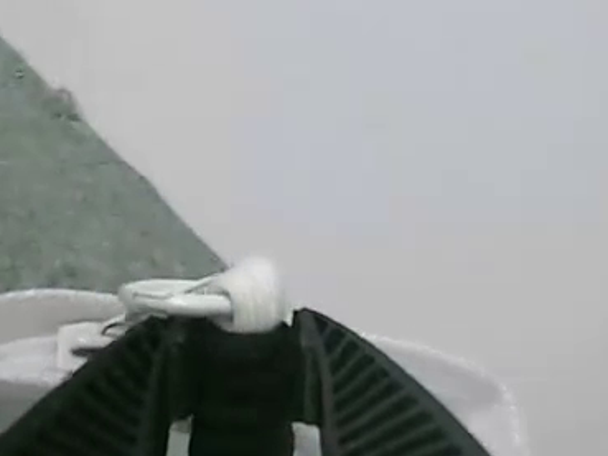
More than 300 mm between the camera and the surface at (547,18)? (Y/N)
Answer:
Y
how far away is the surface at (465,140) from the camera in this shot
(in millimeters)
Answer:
about 472 mm
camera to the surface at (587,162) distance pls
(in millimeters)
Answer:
about 440 mm
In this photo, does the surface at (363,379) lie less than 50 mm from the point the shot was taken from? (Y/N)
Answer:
N
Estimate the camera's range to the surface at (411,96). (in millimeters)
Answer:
about 483 mm
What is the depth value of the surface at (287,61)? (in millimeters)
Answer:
about 515 mm
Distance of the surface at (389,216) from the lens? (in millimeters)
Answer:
about 502 mm
